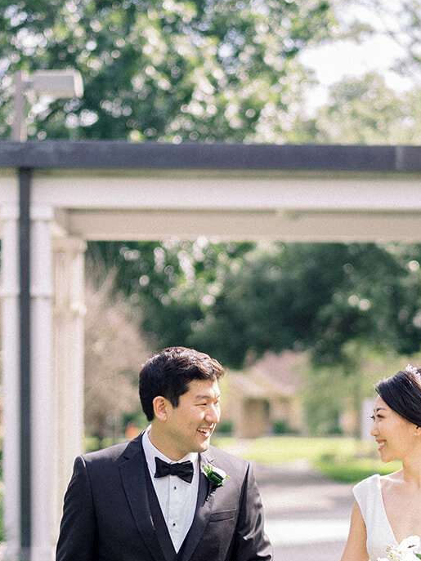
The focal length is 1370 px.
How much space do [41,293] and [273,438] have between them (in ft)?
206

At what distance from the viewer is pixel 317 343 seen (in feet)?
106

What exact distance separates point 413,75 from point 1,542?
39699 mm

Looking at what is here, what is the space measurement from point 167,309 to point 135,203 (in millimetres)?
21860

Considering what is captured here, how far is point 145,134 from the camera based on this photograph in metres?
29.4

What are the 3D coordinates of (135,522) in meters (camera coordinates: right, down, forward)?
(-0.22, 0.71, 4.01)

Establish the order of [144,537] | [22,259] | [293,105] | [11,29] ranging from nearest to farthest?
[144,537] < [22,259] < [11,29] < [293,105]

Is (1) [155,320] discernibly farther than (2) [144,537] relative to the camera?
Yes

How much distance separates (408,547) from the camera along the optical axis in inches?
158

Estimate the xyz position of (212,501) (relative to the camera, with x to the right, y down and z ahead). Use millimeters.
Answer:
(4, 667, 4106)

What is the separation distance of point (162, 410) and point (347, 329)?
27.5 meters

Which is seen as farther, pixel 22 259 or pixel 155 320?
pixel 155 320

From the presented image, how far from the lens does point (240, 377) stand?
77667 millimetres

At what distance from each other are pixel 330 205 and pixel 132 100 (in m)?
17.3

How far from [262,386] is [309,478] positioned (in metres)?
50.7

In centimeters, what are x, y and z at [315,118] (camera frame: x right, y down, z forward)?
(327, -501, 4333)

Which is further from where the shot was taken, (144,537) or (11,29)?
(11,29)

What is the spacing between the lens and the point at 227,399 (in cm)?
6246

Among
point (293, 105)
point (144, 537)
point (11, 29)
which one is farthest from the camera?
point (293, 105)

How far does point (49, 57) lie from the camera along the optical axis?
96.2 feet

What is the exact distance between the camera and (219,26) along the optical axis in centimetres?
3123

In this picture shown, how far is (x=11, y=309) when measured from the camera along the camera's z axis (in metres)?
12.4

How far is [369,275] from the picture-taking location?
98.1 feet
